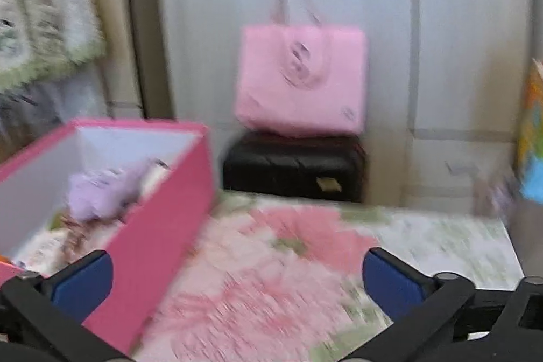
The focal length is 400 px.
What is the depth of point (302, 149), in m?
0.966
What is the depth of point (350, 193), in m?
0.927
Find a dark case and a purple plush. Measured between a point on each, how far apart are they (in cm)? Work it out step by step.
Dark case: pixel (295, 166), depth ≈ 93.8 cm
Purple plush: pixel (107, 191), depth ≈ 38.5 cm
Difference across the image ≈ 26.8 cm
Depth difference = 93.8 - 38.5 = 55.3 cm
Total distance = sqrt(difference across the image^2 + depth difference^2) = sqrt(26.8^2 + 55.3^2) = 61.5 cm
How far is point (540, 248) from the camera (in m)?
0.757
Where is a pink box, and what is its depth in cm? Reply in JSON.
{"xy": [155, 229], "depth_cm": 35.4}
